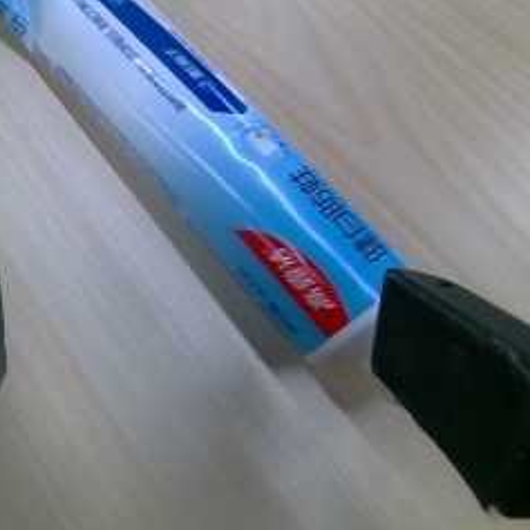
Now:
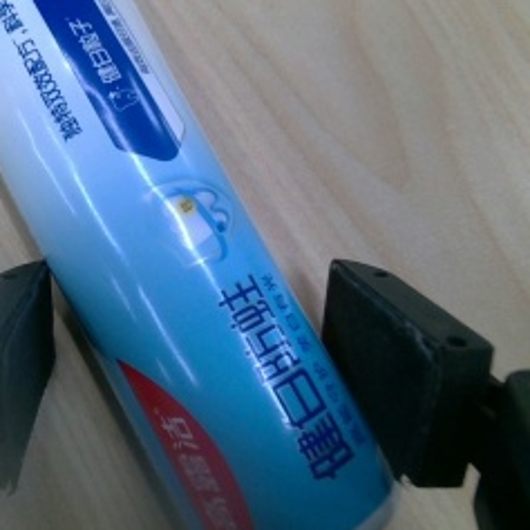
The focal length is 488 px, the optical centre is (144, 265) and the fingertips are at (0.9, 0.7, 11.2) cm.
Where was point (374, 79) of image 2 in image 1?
[343, 84]
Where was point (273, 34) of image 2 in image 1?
[275, 63]
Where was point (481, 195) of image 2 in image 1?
[429, 148]
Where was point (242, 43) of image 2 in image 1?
[256, 70]
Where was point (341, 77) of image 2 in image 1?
[322, 84]
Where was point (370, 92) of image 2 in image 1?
[342, 92]
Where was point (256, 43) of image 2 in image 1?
[264, 69]
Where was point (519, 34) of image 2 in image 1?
[429, 51]
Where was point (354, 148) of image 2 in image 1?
[338, 125]
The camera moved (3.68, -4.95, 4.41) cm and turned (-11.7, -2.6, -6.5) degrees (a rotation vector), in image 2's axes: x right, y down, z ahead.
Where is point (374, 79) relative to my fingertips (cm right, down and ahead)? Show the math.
In image 1: (343, 84)
Lens distortion: small
With the camera's turn undone = (343, 84) rotated by (11.7, 2.6, 6.5) degrees = (419, -17)
Shift in y = -17 - 79 = -96 px
Pixels from centre = -17 - 265 = -282 px
Depth = (focal length × move down - pixels from centre × move ahead) / shift = (488 × (-4.95) - (-282) × 4.41) / (-96) = (-2415.6 - (-1243.62)) / (-96) = -1171.98 / (-96) = 12.2 cm
Right of the camera = (x - centre x) × depth / focal length = (374 - 144) × 12.2 / 488 = 5.8 cm
Down from the camera = (y - centre y) × depth / focal length = (79 - 265) × 12.2 / 488 = -4.6 cm
From the fingertips = (right, down, depth) - fingertips = (5.8, -4.6, 12.2) - (0.9, 0.7, 11.2) = (4.9, -5.3, 1.0) cm
Between the fingers? no
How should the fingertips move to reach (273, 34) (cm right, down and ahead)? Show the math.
In image 1: (275, 63)
Lens distortion: small
With the camera's turn undone = (275, 63) rotated by (11.7, 2.6, 6.5) degrees = (347, -50)
Shift in y = -50 - 34 = -84 px
Pixels from centre = -50 - 265 = -315 px
Depth = (focal length × move down - pixels from centre × move ahead) / shift = (488 × (-4.95) - (-315) × 4.41) / (-84) = (-2415.6 - (-1389.15)) / (-84) = -1026.45 / (-84) = 12.2 cm
Right of the camera = (x - centre x) × depth / focal length = (273 - 144) × 12.2 / 488 = 3.2 cm
Down from the camera = (y - centre y) × depth / focal length = (34 - 265) × 12.2 / 488 = -5.8 cm
From the fingertips = (right, down, depth) - fingertips = (3.2, -5.8, 12.2) - (0.9, 0.7, 11.2) = (2.3, -6.5, 1.0) cm
Between the fingers? no
